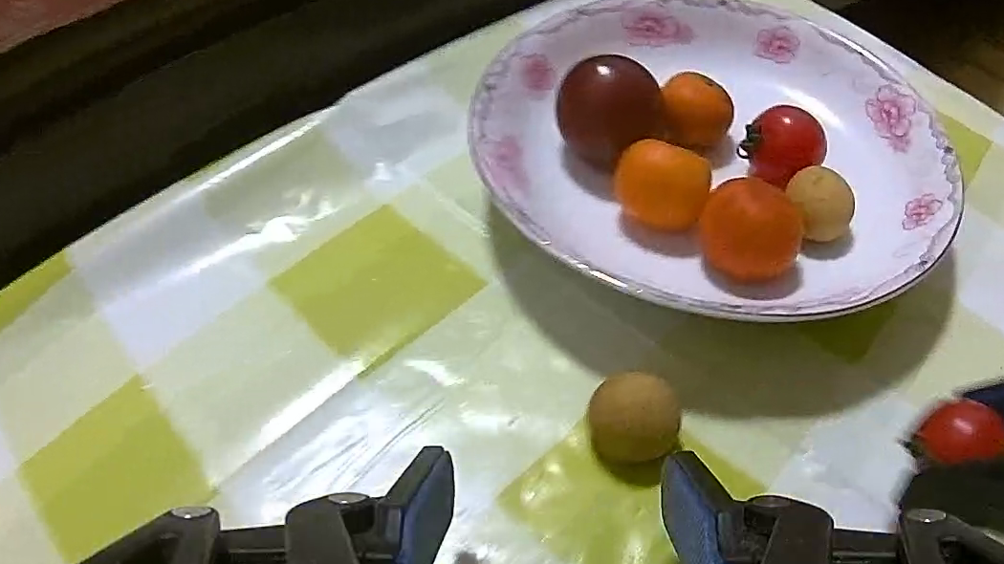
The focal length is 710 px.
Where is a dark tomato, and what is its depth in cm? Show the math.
Pixel: (607, 99)
Endpoints: (562, 137), (652, 77)
Span in the image = sqrt((652 - 562)^2 + (137 - 77)^2) = 108 px
Real span ≈ 4.0 cm
Distance = focal length * real span / span in the image = 710 * 4.0 / 108 = 26.3 cm
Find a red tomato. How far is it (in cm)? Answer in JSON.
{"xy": [782, 142], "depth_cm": 24.7}
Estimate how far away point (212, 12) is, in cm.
24.8
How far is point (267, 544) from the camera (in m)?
0.090
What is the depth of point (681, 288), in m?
0.230
